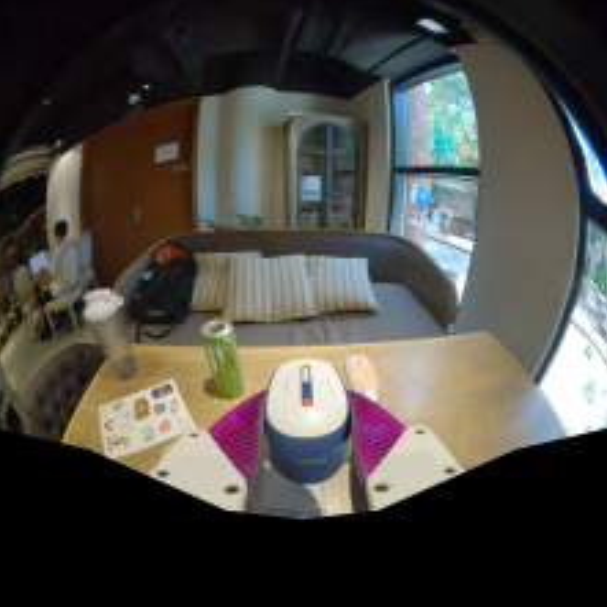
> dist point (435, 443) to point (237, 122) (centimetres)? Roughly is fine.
Around 314 cm.
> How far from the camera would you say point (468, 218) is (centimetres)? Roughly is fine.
128 cm from the camera.
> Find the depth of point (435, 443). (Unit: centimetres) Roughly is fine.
I'd say 8 cm.
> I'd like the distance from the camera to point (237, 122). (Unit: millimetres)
I'd say 2150 mm.
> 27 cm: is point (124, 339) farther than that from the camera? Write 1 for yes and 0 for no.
1
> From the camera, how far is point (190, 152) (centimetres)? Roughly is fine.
About 227 cm.
